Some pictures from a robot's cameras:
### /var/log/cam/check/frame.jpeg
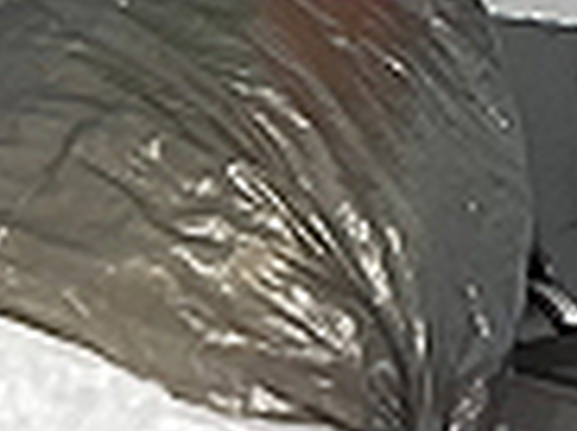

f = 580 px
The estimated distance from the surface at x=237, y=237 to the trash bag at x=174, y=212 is 1.6 cm.
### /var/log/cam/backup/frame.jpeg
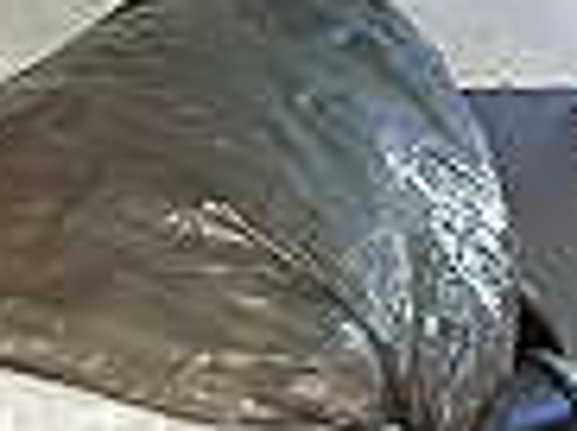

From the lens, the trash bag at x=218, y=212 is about 14.0 cm away.
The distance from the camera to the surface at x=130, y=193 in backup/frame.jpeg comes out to 14.4 cm.
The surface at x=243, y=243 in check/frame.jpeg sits 13.1 cm from the camera.
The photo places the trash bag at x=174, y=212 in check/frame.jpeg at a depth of 13.4 cm.
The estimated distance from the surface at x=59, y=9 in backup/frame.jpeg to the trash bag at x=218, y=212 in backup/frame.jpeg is 73.0 cm.
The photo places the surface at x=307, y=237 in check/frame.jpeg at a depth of 13.3 cm.
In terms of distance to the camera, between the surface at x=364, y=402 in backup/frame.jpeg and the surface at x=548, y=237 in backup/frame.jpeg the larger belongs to the surface at x=548, y=237 in backup/frame.jpeg.
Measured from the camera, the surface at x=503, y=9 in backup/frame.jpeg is 96.4 cm away.
